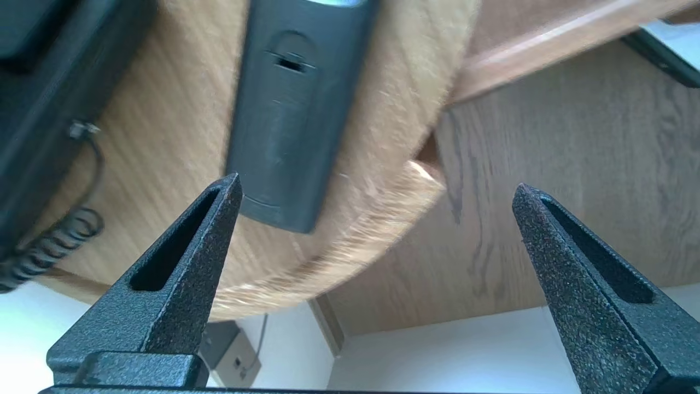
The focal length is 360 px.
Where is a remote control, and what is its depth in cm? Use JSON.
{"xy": [289, 109], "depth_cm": 14.4}
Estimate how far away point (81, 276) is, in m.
0.232
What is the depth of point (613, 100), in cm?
63.8
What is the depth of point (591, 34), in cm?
16.4
